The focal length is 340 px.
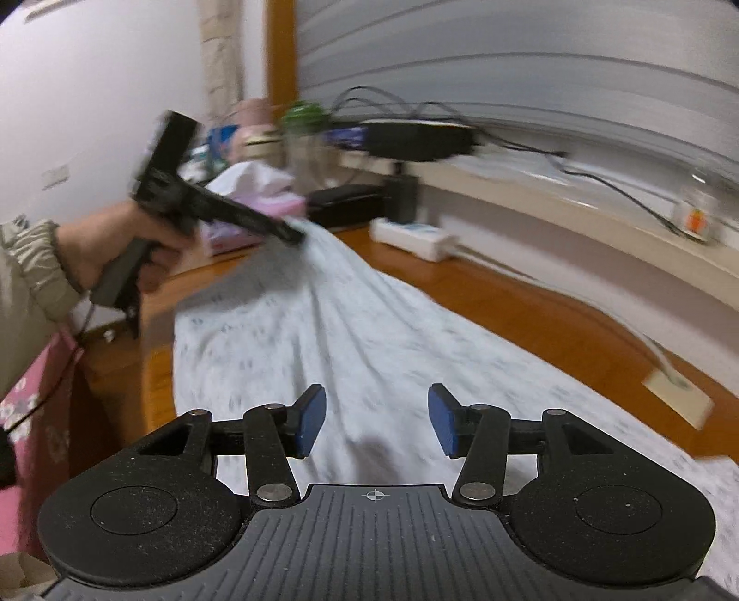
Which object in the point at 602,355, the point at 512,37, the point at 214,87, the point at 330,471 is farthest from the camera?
the point at 214,87

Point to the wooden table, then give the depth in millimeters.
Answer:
(530, 323), 303 millimeters

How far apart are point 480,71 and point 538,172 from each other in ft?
0.64

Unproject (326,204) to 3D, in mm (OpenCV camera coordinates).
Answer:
(-79, -161, 504)

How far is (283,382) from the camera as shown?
22.1cm

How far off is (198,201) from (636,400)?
0.38 meters

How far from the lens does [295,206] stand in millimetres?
482

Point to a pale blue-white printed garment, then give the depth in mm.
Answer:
(369, 342), 262 mm

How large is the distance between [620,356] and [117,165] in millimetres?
1910

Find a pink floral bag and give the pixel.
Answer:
[37, 420]

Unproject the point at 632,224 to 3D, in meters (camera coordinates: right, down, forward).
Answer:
(0.223, -0.074, 0.236)

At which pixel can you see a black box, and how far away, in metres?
(347,200), 0.513 metres

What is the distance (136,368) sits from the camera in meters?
1.33

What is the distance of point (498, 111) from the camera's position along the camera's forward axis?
16.14 inches

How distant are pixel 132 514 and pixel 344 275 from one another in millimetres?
293

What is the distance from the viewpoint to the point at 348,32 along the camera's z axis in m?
0.62

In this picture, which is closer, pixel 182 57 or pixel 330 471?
pixel 330 471

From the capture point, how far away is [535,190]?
0.31 m

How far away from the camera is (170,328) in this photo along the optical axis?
30.3cm

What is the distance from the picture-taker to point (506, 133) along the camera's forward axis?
42.3 cm

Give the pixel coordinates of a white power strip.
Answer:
(410, 236)

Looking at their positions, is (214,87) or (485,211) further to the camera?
(214,87)
